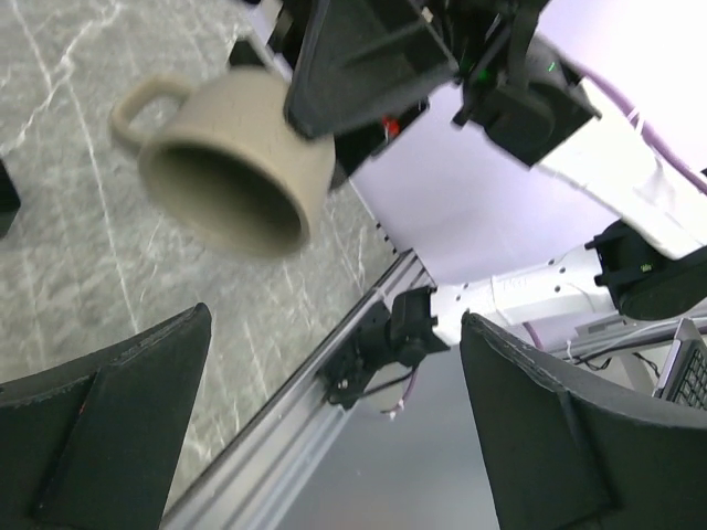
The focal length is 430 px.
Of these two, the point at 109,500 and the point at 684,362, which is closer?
the point at 109,500

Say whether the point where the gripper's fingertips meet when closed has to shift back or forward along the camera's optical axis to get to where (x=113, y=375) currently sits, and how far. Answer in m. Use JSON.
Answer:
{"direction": "back", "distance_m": 0.059}

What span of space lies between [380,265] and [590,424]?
706 mm

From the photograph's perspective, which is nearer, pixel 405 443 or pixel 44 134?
pixel 44 134

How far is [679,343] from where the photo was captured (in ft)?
2.021

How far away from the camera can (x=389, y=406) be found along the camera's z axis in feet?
2.104

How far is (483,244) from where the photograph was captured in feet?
2.652

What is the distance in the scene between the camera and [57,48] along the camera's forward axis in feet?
1.523

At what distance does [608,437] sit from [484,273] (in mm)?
801

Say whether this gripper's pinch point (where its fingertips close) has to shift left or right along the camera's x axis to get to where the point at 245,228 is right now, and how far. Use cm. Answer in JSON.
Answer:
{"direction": "left", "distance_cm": 3.6}

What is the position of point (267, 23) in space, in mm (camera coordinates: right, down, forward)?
(-156, -452, 794)

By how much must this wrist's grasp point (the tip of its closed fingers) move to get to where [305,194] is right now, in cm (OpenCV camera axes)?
(-1.0, -4.2, -0.4)

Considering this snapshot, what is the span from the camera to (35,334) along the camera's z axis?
1.163 feet

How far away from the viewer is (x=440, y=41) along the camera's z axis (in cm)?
17.5

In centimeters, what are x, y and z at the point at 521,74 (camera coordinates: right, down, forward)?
(10.3, -11.7, 26.0)

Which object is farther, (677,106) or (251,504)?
(677,106)

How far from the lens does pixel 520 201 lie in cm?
74.6

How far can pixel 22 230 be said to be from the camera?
1.230ft

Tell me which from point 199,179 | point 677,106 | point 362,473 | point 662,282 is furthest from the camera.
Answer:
point 677,106

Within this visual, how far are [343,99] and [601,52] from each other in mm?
634

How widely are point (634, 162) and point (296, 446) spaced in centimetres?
43.5

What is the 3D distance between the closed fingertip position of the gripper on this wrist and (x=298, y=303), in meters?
0.446

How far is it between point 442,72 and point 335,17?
0.155ft

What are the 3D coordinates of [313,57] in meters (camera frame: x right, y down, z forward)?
(-0.014, -0.075, 0.153)

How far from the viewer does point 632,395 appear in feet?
0.259

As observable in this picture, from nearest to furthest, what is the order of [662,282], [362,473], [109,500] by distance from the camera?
[109,500], [662,282], [362,473]

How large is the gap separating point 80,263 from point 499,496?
0.417 meters
